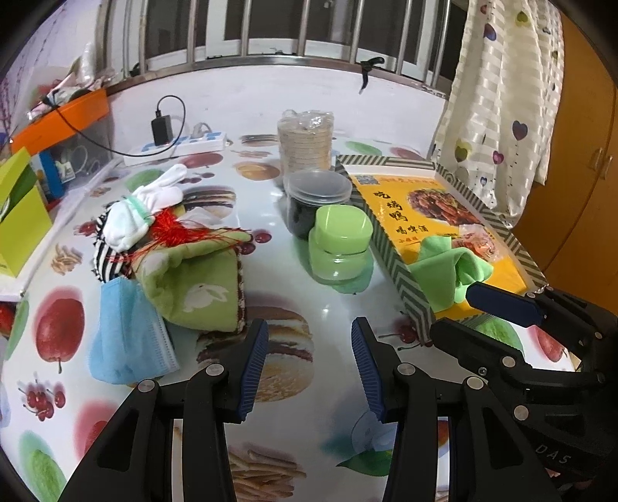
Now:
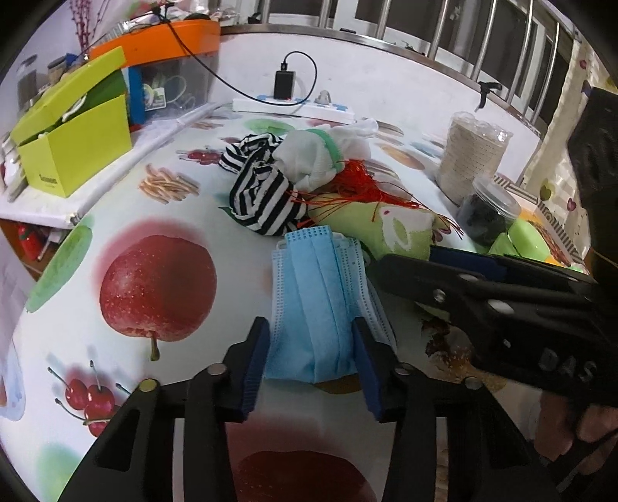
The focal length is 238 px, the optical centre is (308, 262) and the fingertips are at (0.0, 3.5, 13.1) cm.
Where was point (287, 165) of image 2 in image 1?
[106, 236]
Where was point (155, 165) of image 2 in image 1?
[60, 244]
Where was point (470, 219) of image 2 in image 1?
[296, 215]
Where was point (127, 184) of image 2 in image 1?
[47, 261]
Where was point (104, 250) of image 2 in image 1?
[35, 314]
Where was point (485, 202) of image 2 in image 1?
[295, 198]
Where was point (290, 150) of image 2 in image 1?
[110, 223]
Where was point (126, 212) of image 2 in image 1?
[44, 287]
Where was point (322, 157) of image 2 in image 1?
[130, 220]
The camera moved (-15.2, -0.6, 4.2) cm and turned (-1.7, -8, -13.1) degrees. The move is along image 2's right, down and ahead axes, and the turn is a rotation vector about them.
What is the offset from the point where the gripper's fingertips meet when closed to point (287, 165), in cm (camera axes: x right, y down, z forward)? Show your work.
Match in image 1: (106, 236)
Lens distortion: too large to triangulate
Estimated depth ≈ 16.0 cm
Right of the camera ≈ -1.5 cm
Down from the camera ≈ -6.9 cm
Offset = (right, down, depth) - fingertips = (-1.5, -6.9, 16.0) - (0.0, 3.5, 13.1) = (-1.5, -10.4, 2.9) cm
Between the fingers? no
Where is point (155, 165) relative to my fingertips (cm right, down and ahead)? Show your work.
Match in image 1: (60, 244)
Lens distortion: too large to triangulate
Estimated depth ≈ 21.0 cm
Right of the camera ≈ -17.0 cm
Down from the camera ≈ -10.9 cm
Offset = (right, down, depth) - fingertips = (-17.0, -10.9, 21.0) - (0.0, 3.5, 13.1) = (-17.0, -14.4, 7.9) cm
Between the fingers? no
